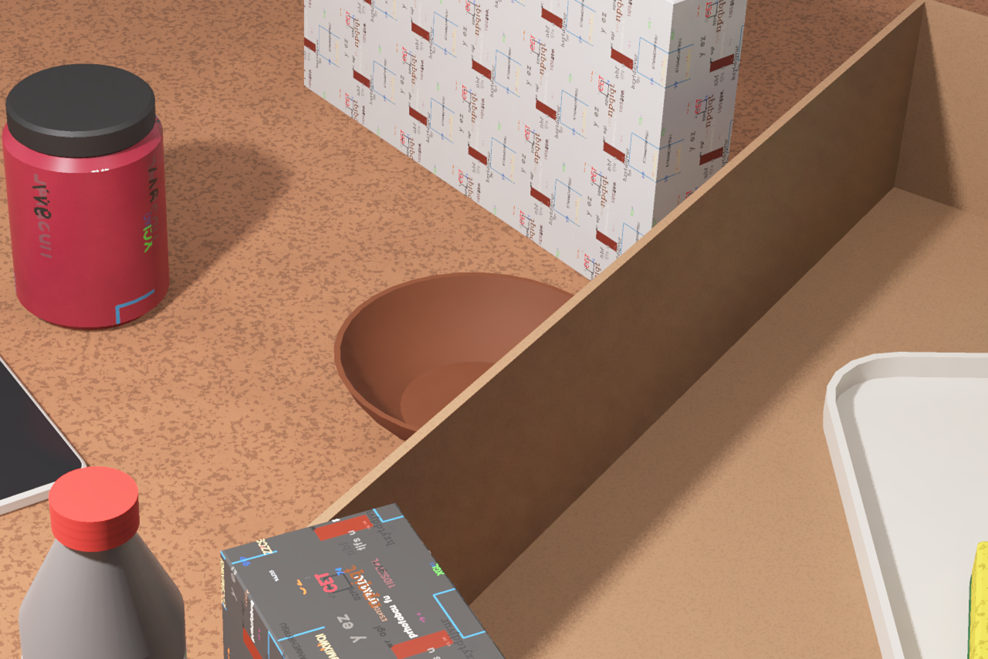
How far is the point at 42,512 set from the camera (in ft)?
3.42

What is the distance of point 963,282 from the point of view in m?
1.23

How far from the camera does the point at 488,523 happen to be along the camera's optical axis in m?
0.99

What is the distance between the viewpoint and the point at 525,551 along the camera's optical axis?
1032mm

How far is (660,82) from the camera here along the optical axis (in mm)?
1119

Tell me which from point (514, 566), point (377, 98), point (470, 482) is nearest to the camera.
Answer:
point (470, 482)

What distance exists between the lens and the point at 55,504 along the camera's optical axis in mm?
774

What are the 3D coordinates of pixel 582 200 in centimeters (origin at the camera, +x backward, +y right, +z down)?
(-120.2, 4.6, -6.8)

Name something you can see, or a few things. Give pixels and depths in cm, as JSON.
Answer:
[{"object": "jar", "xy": [86, 196], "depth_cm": 111.2}]

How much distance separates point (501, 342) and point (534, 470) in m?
0.15

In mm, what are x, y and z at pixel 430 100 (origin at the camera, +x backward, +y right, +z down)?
(-1281, -36, -128)

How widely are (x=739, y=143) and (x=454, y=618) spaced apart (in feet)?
2.32

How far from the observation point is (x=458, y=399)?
0.93m

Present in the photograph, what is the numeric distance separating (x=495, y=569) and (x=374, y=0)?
1.341 feet

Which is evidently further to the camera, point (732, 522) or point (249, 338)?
point (249, 338)

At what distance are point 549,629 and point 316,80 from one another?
0.49 m

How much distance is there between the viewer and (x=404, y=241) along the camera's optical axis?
1245 mm
